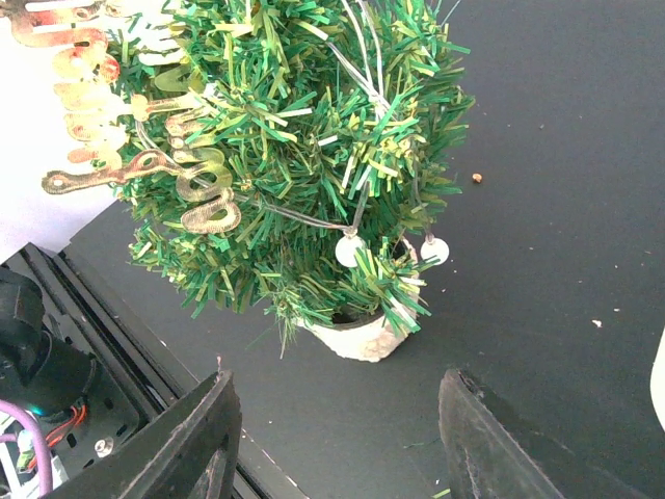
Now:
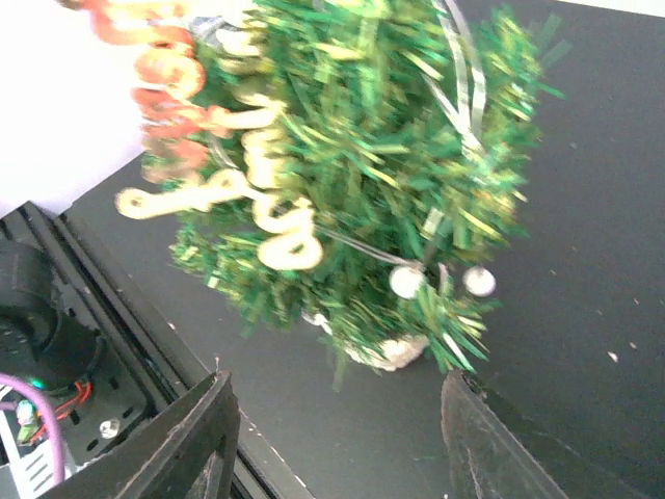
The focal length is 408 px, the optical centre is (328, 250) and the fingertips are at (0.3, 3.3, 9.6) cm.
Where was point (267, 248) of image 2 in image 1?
[191, 217]
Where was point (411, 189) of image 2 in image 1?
[320, 147]
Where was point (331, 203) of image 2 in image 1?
[251, 171]
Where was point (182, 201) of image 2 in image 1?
[104, 178]
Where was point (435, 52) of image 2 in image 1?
[323, 16]
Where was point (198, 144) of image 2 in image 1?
[120, 129]
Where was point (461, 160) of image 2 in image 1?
[362, 114]
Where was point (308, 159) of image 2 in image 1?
[218, 129]
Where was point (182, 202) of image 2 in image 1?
[104, 179]
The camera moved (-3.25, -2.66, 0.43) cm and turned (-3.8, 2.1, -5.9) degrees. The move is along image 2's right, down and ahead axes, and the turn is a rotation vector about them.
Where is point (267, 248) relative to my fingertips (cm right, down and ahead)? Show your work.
Same point in image 1: (191, 217)
Lens distortion: small
Corrected for the turn = (191, 217) rotated by (3.8, -2.1, 5.9) degrees = (179, 174)
Disparity in x = 179 − 267 = -88 px
Pixels from centre = 179 − 328 = -149 px
Depth = (focal length × move right − pixels from centre × move ahead) ÷ disparity = (408 × (-3.25) − (-149) × 0.43) ÷ (-88) = (-1326 − (-64.07)) ÷ (-88) = -1261.93 ÷ (-88) = 14.3 cm
Right of the camera = (x − centre x) × depth ÷ focal length = (267 − 328) × 14.3 ÷ 408 = -2.1 cm
Down from the camera = (y − centre y) × depth ÷ focal length = (248 − 250) × 14.3 ÷ 408 = -0.1 cm
Offset = (right, down, depth) − fingertips = (-2.1, -0.1, 14.3) − (0.3, 3.3, 9.6) = (-2.4, -3.4, 4.7) cm
Between the fingers? no
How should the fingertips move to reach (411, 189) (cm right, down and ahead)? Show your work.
Same point in image 1: (320, 147)
Lens distortion: small
Corrected for the turn = (320, 147) rotated by (3.8, -2.1, 5.9) degrees = (317, 117)
Disparity in x = 317 − 411 = -94 px
Pixels from centre = 317 − 328 = -11 px
Depth = (focal length × move right − pixels from centre × move ahead) ÷ disparity = (408 × (-3.25) − (-11) × 0.43) ÷ (-94) = (-1326 − (-4.73)) ÷ (-94) = -1321.27 ÷ (-94) = 14.1 cm
Right of the camera = (x − centre x) × depth ÷ focal length = (411 − 328) × 14.1 ÷ 408 = 2.9 cm
Down from the camera = (y − centre y) × depth ÷ focal length = (189 − 250) × 14.1 ÷ 408 = -2.1 cm
Offset = (right, down, depth) − fingertips = (2.9, -2.1, 14.1) − (0.3, 3.3, 9.6) = (2.6, -5.4, 4.5) cm
Between the fingers? no
